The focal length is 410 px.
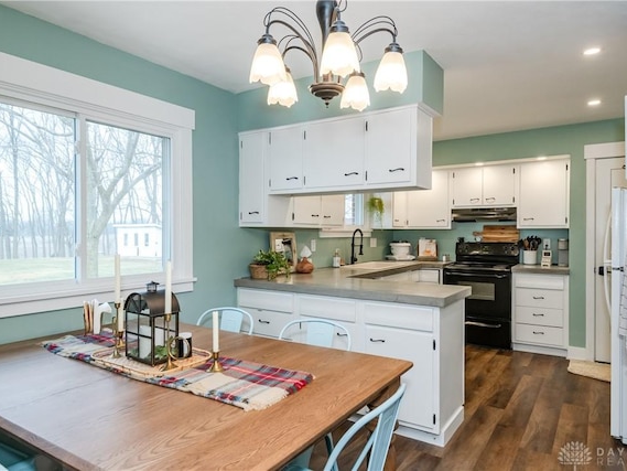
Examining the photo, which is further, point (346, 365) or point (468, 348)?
point (468, 348)

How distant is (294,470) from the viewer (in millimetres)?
1452

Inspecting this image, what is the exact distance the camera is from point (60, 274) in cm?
244

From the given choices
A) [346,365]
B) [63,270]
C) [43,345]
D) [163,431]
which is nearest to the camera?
[163,431]

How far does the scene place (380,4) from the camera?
2049mm

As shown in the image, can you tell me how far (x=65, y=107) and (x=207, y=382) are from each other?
1.89 m

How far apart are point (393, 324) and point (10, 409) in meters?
1.93

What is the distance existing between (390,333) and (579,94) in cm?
261

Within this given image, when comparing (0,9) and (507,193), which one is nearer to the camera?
(0,9)

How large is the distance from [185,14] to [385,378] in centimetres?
207

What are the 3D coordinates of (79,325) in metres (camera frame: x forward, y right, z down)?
(2.46, -1.37, 0.53)

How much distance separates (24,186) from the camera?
2297 millimetres

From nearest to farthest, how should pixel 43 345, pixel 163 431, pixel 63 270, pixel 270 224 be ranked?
pixel 163 431, pixel 43 345, pixel 63 270, pixel 270 224

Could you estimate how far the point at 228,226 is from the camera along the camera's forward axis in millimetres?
3366

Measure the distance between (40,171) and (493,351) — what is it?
14.3ft

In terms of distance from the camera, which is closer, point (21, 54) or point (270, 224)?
point (21, 54)

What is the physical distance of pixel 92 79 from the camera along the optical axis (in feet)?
8.19

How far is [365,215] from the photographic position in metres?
5.04

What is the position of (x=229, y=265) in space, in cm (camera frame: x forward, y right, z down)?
(336, -68, 24)

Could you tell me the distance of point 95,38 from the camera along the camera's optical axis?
8.14 feet

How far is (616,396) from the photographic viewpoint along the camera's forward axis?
7.99 ft

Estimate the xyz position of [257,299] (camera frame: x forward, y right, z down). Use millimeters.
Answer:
(3281, -444, 509)

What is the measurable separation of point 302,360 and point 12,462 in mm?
1173
